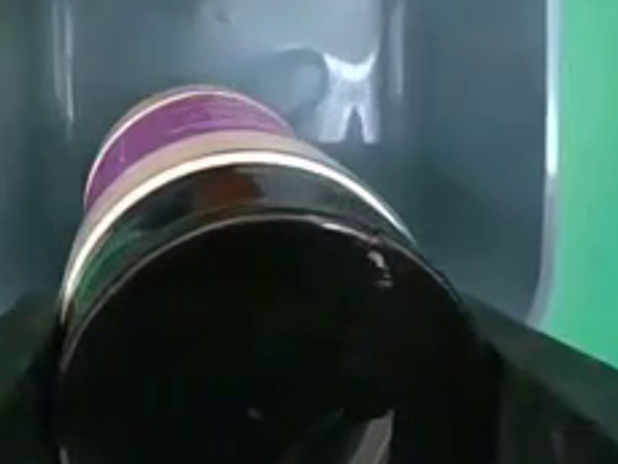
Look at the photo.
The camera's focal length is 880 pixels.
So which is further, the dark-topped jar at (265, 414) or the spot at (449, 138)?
The spot at (449, 138)

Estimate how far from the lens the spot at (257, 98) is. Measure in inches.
Roughly 8 inches

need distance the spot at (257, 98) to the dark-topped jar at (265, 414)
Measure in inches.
Roughly 5 inches

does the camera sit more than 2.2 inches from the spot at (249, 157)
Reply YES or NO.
YES

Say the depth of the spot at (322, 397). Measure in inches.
Roughly 3 inches

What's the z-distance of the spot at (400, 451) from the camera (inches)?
Roughly 4 inches

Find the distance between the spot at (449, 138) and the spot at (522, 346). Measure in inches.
Roughly 4 inches

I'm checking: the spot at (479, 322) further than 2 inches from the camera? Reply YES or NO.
YES

